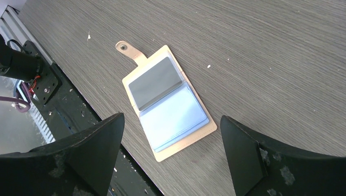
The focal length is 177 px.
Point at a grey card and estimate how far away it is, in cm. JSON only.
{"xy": [154, 81], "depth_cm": 28.4}
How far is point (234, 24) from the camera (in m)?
0.258
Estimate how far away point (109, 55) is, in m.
0.347
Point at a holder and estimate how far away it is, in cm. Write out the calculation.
Pixel: (176, 109)
Edges: (131, 45), (188, 146)
Apparent size = √((188 - 131)² + (146 - 45)²) = 116 px
Real size ≈ 18.5 cm
Distance from the camera = focal length × real size / apparent size = 177 × 18.5 / 116 = 28.2 cm
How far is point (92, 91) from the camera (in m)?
0.350
